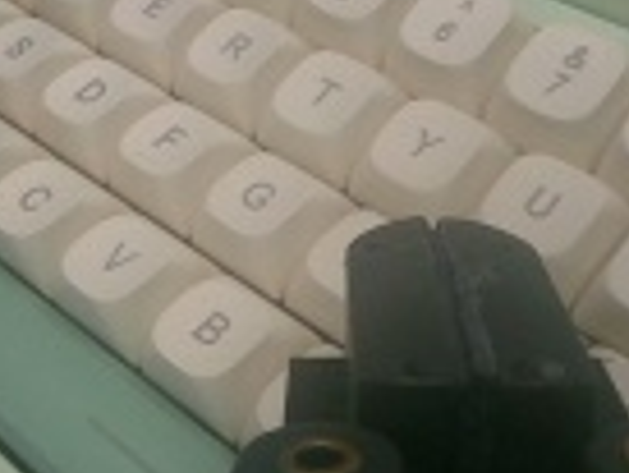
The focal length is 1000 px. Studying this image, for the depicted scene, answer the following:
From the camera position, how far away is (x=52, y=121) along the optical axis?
156mm

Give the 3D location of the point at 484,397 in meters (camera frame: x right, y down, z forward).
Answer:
(0.013, 0.012, 0.076)

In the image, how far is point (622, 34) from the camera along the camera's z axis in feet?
0.474

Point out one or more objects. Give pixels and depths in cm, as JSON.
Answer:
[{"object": "keyboard", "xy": [585, 107], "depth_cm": 13.1}]

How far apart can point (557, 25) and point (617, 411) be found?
0.245ft

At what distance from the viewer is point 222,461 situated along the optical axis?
116mm

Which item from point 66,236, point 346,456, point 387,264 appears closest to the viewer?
point 346,456

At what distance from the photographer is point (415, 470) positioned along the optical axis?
78 millimetres

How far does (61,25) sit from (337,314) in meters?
0.082

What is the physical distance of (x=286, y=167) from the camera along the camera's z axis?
0.458ft

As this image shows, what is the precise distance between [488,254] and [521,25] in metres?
0.056

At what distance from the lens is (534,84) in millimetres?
135

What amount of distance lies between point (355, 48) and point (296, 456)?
9.0 cm

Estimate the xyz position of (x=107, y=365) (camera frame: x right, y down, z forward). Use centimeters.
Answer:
(-2.6, 1.7, 12.8)

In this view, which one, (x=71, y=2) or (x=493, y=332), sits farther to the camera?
(x=71, y=2)

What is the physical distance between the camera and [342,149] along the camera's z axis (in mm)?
140

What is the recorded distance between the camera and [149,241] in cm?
13.7
